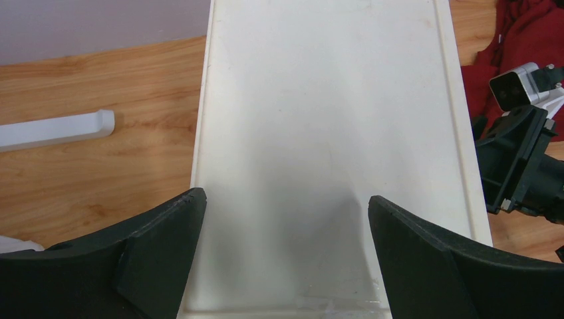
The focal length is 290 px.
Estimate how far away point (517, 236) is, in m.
0.418
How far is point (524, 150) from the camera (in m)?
0.253
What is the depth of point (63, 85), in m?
0.407
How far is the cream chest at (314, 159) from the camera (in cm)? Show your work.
True size ≈ 17.2 cm
Opposite edges: (193, 159), (475, 159)
Size in the image = 475 - 193 = 282 px
Depth = focal length * true size / size in the image = 290 * 17.2 / 282 = 17.7 cm
